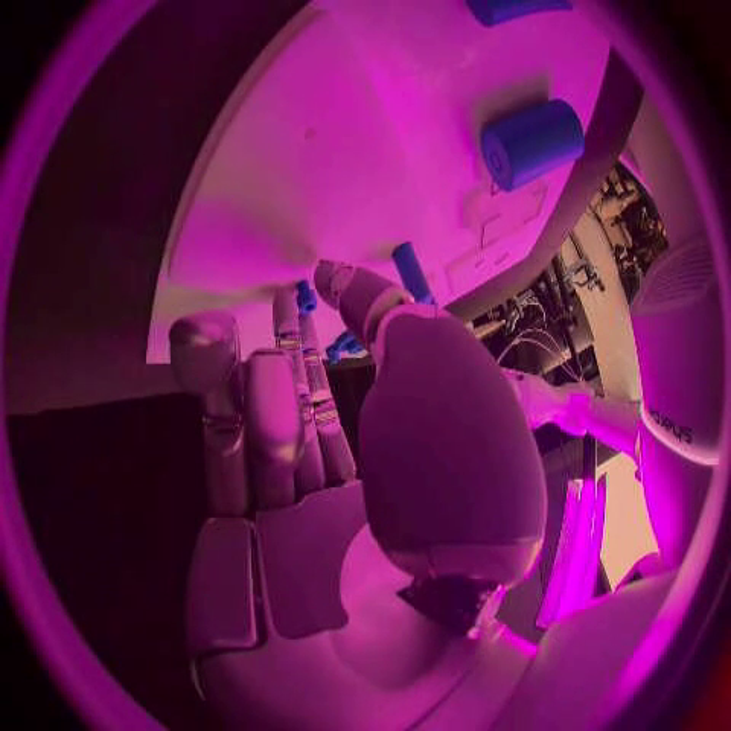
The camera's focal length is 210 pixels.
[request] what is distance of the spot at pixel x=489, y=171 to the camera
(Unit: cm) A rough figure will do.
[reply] about 9 cm
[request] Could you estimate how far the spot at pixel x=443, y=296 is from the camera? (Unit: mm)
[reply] about 299 mm
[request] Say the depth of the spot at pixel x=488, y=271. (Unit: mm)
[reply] about 276 mm
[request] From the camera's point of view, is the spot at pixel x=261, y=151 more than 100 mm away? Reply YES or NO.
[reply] NO
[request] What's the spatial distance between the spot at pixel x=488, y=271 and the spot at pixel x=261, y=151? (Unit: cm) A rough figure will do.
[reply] about 33 cm
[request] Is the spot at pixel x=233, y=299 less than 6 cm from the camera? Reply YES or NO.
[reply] NO
